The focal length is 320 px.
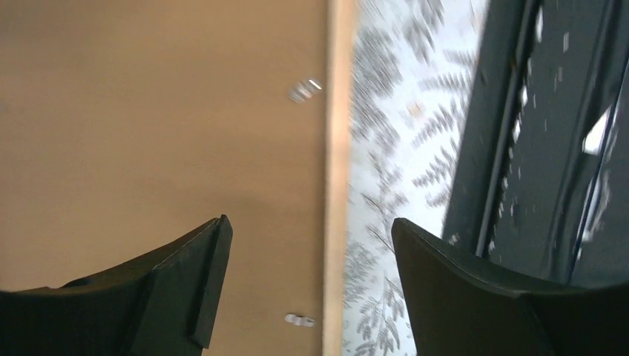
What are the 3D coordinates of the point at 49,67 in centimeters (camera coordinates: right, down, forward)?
(-22.1, -9.4, 26.1)

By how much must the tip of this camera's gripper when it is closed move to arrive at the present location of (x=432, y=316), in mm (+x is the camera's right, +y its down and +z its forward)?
(38, 23, -51)

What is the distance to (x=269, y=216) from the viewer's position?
10.22 inches

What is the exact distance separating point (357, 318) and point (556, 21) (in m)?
0.265

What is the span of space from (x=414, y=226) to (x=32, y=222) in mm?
334

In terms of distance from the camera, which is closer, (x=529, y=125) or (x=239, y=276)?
(x=529, y=125)

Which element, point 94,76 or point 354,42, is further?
point 94,76

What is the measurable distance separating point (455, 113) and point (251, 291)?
0.216 metres

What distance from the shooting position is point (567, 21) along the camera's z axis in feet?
0.711

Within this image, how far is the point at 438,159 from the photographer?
9.46 inches

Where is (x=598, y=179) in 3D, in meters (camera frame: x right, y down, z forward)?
(0.203, -0.002, 0.227)

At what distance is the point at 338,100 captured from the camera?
22.6 cm

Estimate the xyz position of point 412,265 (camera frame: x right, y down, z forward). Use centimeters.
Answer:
(3.6, 3.2, 11.9)

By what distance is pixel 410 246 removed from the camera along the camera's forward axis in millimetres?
122

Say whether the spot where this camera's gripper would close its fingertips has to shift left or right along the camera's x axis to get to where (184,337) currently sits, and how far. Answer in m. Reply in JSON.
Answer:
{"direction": "left", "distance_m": 0.038}

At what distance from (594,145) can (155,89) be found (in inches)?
13.11

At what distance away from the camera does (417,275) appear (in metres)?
0.114

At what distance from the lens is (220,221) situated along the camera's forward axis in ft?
0.444

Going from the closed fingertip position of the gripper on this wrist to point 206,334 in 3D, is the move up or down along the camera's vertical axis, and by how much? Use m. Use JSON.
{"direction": "down", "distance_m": 0.038}

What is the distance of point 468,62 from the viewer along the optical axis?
0.749 feet

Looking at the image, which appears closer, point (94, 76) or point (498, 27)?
point (498, 27)

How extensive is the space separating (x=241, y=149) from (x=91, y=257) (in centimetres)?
17.2

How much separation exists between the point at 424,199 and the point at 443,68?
3.83 inches

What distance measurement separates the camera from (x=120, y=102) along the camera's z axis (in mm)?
259

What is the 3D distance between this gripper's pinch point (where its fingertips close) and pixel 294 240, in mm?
114
